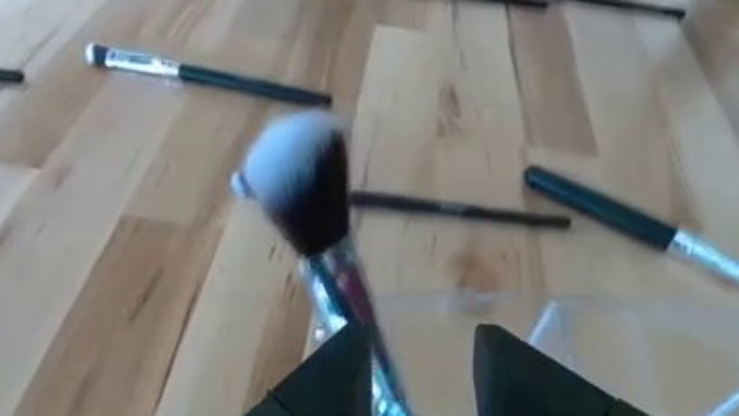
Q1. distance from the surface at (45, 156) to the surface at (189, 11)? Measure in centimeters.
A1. I get 14.6cm.

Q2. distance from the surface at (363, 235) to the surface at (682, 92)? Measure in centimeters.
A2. I get 24.6cm.

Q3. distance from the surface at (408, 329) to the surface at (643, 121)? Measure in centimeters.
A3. I get 21.2cm.

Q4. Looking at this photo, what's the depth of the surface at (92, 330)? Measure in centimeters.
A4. About 20.9cm.

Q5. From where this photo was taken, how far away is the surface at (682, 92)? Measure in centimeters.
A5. The depth is 36.8cm.

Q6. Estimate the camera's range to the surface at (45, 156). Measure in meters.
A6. About 0.269m from the camera.

